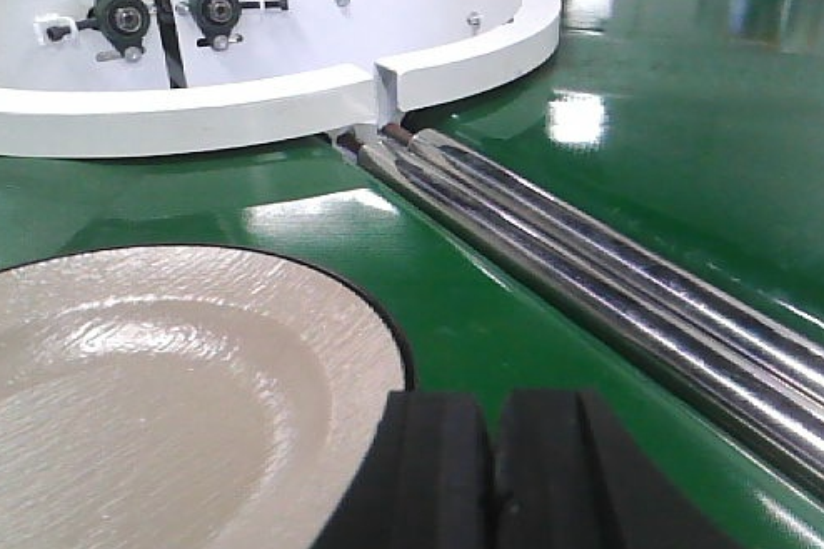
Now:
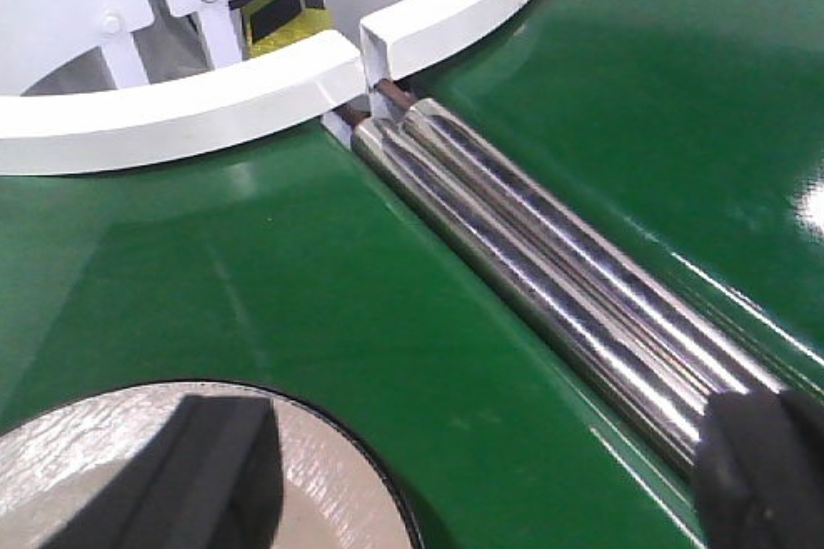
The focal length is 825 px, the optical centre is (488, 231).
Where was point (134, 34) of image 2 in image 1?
hidden
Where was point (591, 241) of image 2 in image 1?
[580, 220]
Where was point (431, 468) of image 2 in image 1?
[415, 359]
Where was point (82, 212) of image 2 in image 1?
[96, 185]
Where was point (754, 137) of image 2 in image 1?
[735, 162]
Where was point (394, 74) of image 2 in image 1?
[402, 107]
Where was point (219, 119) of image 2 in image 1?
[237, 118]
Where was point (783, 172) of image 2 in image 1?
[763, 184]
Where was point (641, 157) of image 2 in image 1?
[629, 172]
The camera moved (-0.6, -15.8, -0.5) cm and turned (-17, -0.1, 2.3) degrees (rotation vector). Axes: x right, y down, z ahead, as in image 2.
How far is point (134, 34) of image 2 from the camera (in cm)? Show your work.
In image 1: hidden, so can't triangulate
Depth by eye ≈ 99.9 cm
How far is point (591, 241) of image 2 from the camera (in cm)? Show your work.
In image 1: (580, 220)
Lens distortion: small
With the camera's turn undone = (580, 220) rotated by (17, 0.1, -2.3) degrees = (581, -37)
Shift in y = -37 − 241 = -278 px
Pixels from centre = -37 − 231 = -268 px
Depth = (focal length × move down − pixels from centre × move ahead) / shift = (825 × (-15.8) − (-268) × (-0.5)) / (-278) = (-13035 − 134) / (-278) = -13169 / (-278) = 47.4 cm
